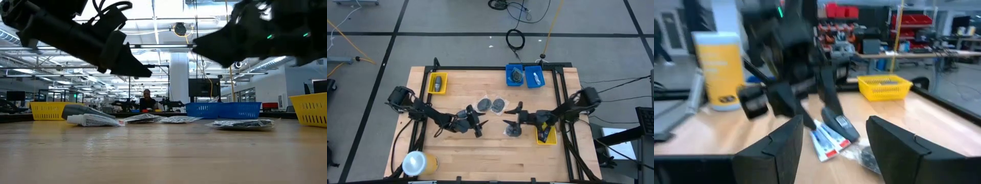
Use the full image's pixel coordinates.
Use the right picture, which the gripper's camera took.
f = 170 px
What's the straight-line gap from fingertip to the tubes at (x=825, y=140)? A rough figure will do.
0.23m
